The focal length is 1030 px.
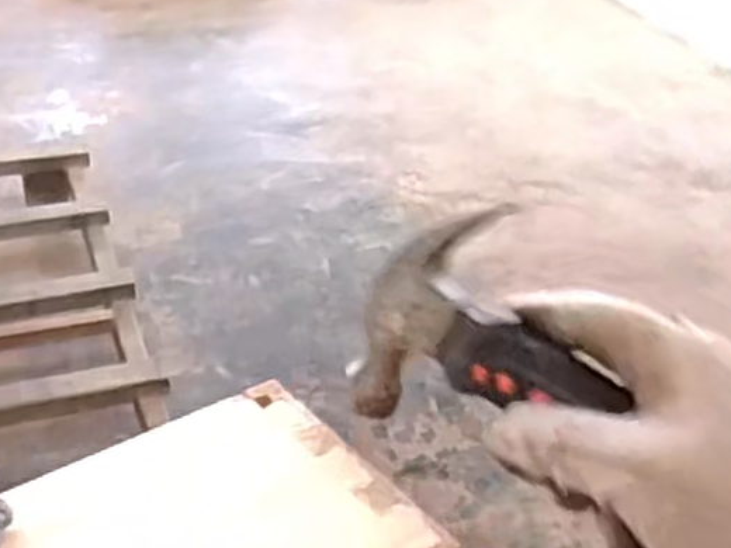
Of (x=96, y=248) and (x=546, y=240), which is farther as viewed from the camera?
(x=546, y=240)

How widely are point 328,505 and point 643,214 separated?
7.190 ft

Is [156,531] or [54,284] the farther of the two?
[54,284]

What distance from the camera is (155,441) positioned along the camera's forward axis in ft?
1.335

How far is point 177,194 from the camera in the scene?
2.158 meters

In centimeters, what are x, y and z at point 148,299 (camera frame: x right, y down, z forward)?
(-39.2, 4.7, 184.5)

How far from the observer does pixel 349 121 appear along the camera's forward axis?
2.664m

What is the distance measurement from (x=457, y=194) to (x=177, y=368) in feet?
2.910

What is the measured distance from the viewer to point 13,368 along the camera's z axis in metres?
1.562

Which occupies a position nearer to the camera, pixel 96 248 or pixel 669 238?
pixel 96 248

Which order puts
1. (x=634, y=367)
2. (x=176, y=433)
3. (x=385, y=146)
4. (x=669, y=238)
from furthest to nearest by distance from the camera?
(x=385, y=146) > (x=669, y=238) > (x=176, y=433) > (x=634, y=367)

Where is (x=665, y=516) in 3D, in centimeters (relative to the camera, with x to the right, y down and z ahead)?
(8.8, 7.1, 30.9)

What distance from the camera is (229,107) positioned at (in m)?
2.781

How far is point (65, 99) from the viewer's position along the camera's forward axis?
8.957ft

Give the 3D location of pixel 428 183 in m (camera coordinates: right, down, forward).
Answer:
(0.142, -0.209, 2.366)

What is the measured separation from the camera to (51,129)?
8.349 ft

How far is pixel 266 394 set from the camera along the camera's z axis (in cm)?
43.1

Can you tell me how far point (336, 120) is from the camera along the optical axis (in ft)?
8.674

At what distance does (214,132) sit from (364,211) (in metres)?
0.571

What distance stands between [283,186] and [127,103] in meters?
0.757

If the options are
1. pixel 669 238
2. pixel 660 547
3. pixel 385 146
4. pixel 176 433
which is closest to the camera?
pixel 660 547

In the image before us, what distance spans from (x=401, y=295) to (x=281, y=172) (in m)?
1.917

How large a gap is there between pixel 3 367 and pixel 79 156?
0.639m
